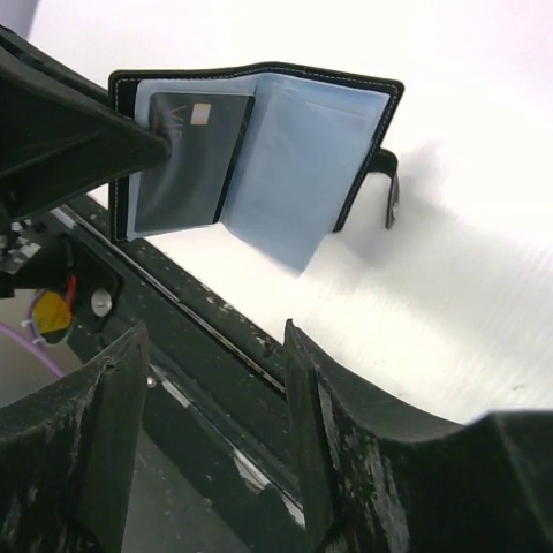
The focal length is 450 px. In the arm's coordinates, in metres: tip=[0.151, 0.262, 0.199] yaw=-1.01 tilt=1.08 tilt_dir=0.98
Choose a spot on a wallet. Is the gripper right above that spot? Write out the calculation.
Wallet: at (274, 143)
Where the gripper would land: (394, 321)
Error right in the picture ≈ -0.028 m
Error up in the picture ≈ 0.097 m
Picture right, in the arm's axes = (cos(yaw), sin(yaw)) = (cos(-1.01), sin(-1.01)) = (0.532, -0.847)
Picture up, in the arm's axes = (-sin(yaw), cos(yaw)) = (0.847, 0.532)
Move = error right · picture right + error up · picture up = -0.028 · (0.532, -0.847) + 0.097 · (0.847, 0.532) = (0.067, 0.075) m
Goal = tip + move = (0.151, 0.262) + (0.067, 0.075) = (0.218, 0.337) m
Length of the move = √(0.067² + 0.075²) = 0.101 m
Lined up (within 0.02 m)? 0.101 ≥ 0.02, so no
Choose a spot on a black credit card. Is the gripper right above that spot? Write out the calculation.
Black credit card: at (182, 192)
Where the gripper would land: (394, 321)
Error right in the picture ≈ -0.073 m
Error up in the picture ≈ 0.073 m
Picture right, in the arm's axes = (cos(yaw), sin(yaw)) = (cos(-1.01), sin(-1.01)) = (0.532, -0.847)
Picture up, in the arm's axes = (-sin(yaw), cos(yaw)) = (0.847, 0.532)
Move = error right · picture right + error up · picture up = -0.073 · (0.532, -0.847) + 0.073 · (0.847, 0.532) = (0.023, 0.101) m
Goal = tip + move = (0.151, 0.262) + (0.023, 0.101) = (0.174, 0.363) m
Length of the move = √(0.023² + 0.101²) = 0.104 m
Lined up (within 0.02 m)? 0.104 ≥ 0.02, so no
